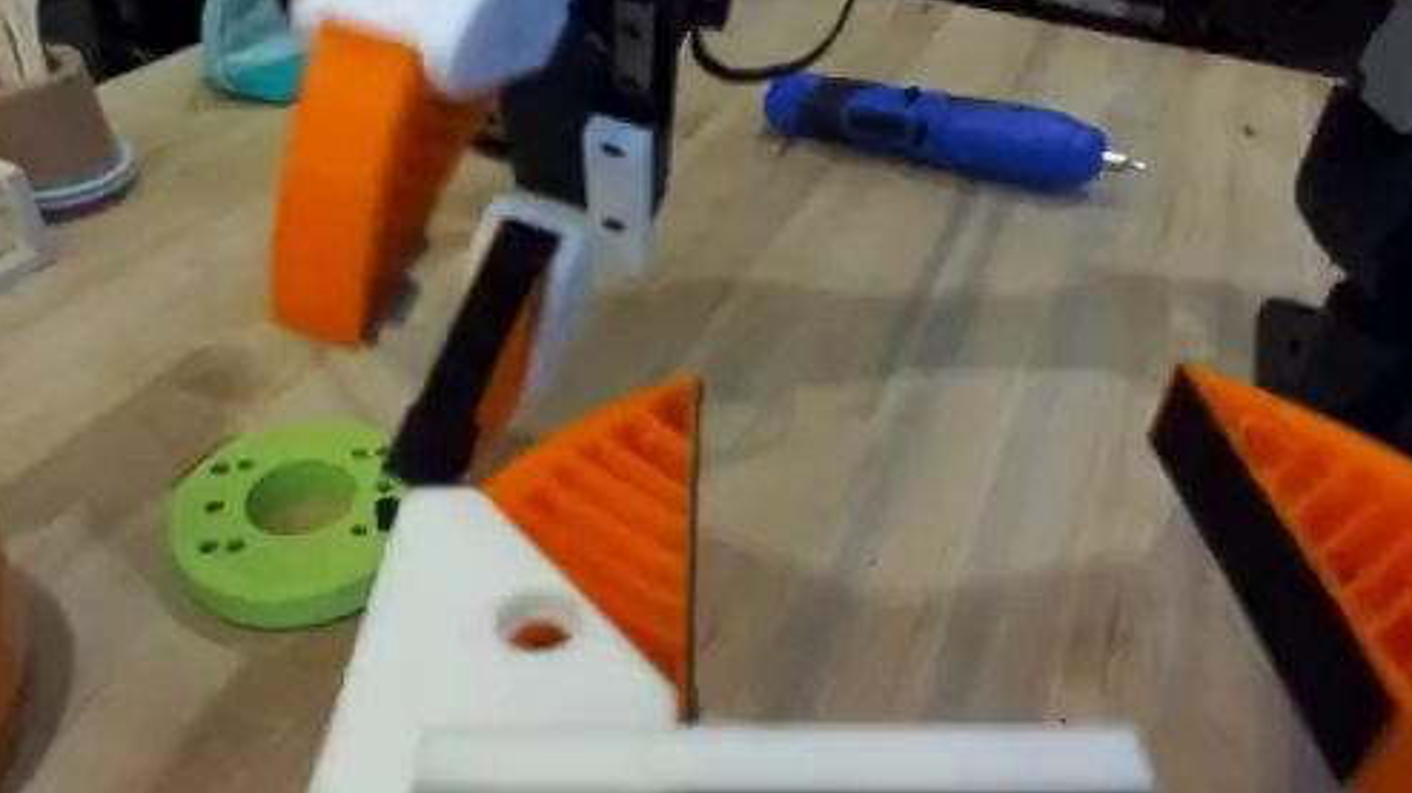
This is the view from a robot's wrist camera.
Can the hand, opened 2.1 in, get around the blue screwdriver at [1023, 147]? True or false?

True

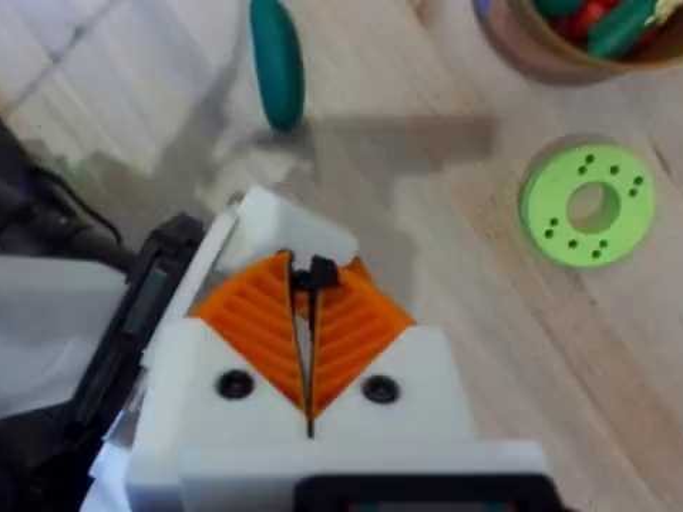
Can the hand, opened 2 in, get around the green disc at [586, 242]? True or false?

False

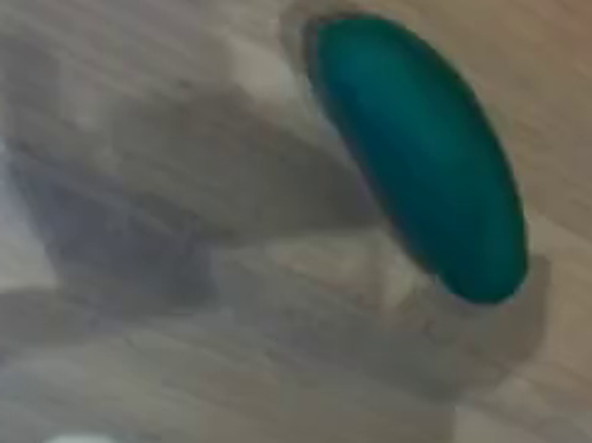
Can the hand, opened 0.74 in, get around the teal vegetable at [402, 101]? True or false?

False

